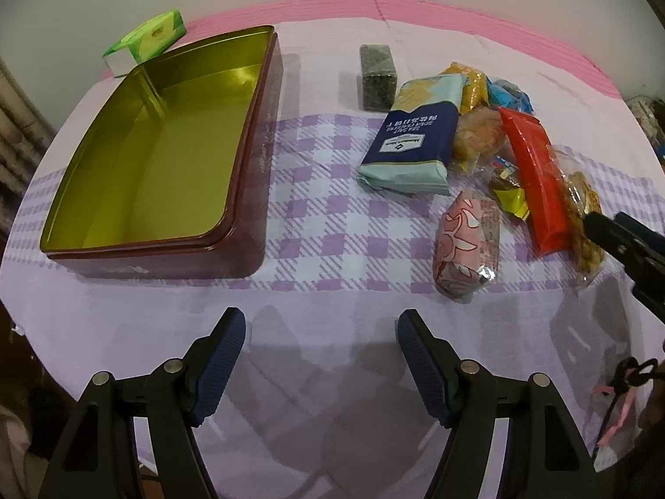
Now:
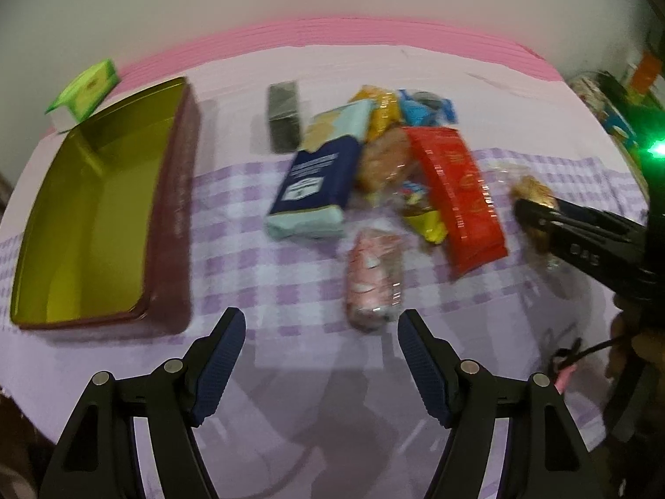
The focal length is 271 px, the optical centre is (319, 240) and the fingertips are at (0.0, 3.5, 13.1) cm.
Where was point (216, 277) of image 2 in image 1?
[298, 220]
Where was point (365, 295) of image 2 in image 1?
[467, 253]
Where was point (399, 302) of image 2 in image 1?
[495, 267]
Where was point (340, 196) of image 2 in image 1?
[443, 154]
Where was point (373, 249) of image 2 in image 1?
[473, 210]
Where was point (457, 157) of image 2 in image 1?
[542, 144]
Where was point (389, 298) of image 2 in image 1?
[488, 260]
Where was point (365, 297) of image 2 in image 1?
[466, 255]
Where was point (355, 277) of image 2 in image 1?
[457, 234]
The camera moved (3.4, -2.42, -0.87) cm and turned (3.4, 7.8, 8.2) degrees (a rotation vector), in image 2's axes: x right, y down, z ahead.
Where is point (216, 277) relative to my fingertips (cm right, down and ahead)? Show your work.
Match in image 1: (298, 220)
Lens distortion: too large to triangulate
Estimated depth ≈ 17.6 cm
Right of the camera ≈ -7.1 cm
Down from the camera ≈ 2.6 cm
From the fingertips = (right, down, depth) − fingertips = (-7.1, 2.6, 17.6) − (0.0, 3.5, 13.1) = (-7.1, -0.9, 4.5) cm
Between the fingers? no
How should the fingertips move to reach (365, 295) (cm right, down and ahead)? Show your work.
Match in image 1: (467, 253)
Lens distortion: too large to triangulate
Estimated depth ≈ 14.0 cm
Right of the camera = (x − centre x) × depth / focal length = (365 − 319) × 14.0 / 271 = 2.4 cm
Down from the camera = (y − centre y) × depth / focal length = (295 − 240) × 14.0 / 271 = 2.8 cm
From the fingertips = (right, down, depth) − fingertips = (2.4, 2.8, 14.0) − (0.0, 3.5, 13.1) = (2.4, -0.7, 0.9) cm
Between the fingers? maybe
